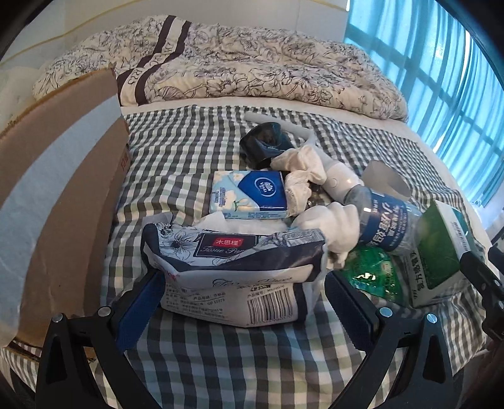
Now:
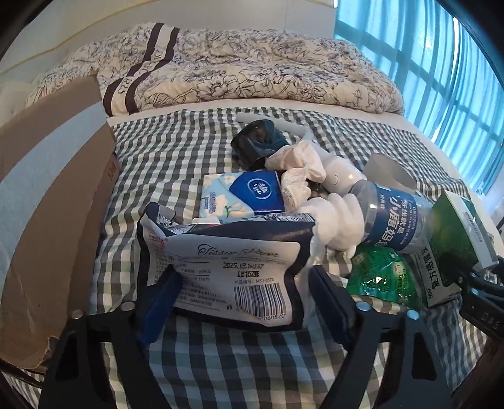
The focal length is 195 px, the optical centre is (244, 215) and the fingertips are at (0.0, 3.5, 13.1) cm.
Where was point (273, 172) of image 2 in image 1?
[278, 172]
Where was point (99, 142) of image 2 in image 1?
[115, 135]
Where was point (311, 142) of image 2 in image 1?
[314, 146]
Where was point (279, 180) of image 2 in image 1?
[283, 180]
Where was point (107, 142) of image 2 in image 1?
[122, 133]
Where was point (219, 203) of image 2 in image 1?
[228, 198]
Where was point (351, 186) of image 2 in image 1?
[348, 190]
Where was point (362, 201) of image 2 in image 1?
[357, 204]
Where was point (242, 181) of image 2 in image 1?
[249, 179]
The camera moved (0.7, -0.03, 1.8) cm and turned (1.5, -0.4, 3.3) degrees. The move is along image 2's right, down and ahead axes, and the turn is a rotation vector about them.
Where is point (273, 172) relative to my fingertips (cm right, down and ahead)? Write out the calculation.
Match in image 1: (278, 172)
Lens distortion: small
Corrected for the turn = (278, 172) rotated by (-1.5, 0.4, -3.3) degrees = (277, 175)
Parallax in x = 277 - 273 = 4 px, too small to triangulate
Estimated depth: about 18.7 cm
Right of the camera: about 2.9 cm
Down from the camera: about -4.3 cm
Offset = (right, down, depth) - fingertips = (2.9, -4.3, 18.7) - (0.0, 3.5, 13.1) = (2.9, -7.8, 5.6) cm
Is that point where the fingertips would close? no
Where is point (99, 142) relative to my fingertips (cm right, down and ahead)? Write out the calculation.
Match in image 1: (115, 135)
Lens distortion: too large to triangulate
Estimated depth: about 15.8 cm
Right of the camera: about -15.9 cm
Down from the camera: about -8.1 cm
Offset = (right, down, depth) - fingertips = (-15.9, -8.1, 15.8) - (0.0, 3.5, 13.1) = (-15.9, -11.6, 2.7) cm
Is that point where the fingertips would close? no
